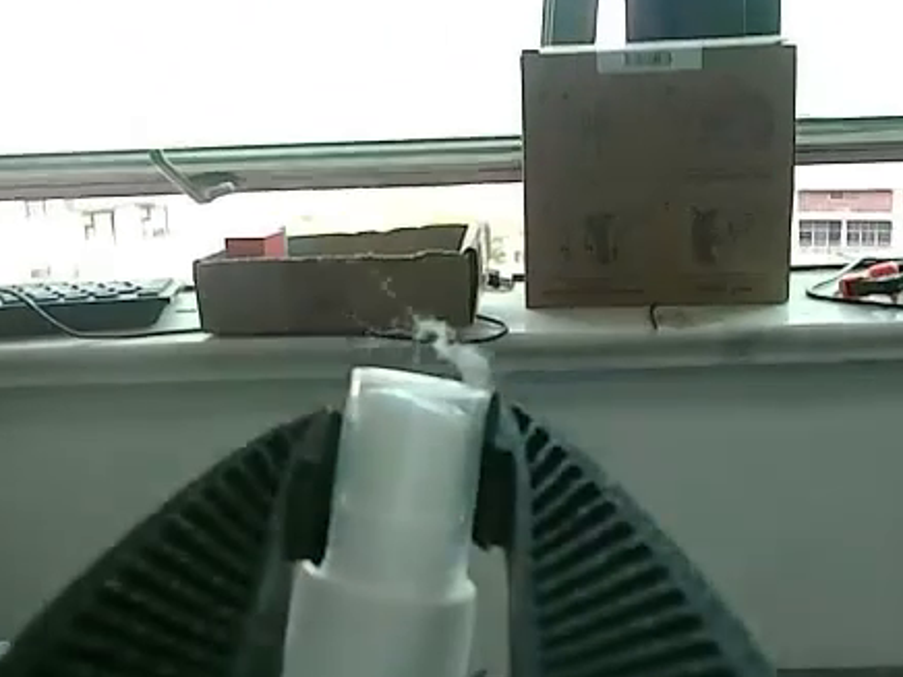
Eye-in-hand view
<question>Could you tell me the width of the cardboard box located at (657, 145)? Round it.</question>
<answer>7 inches</answer>
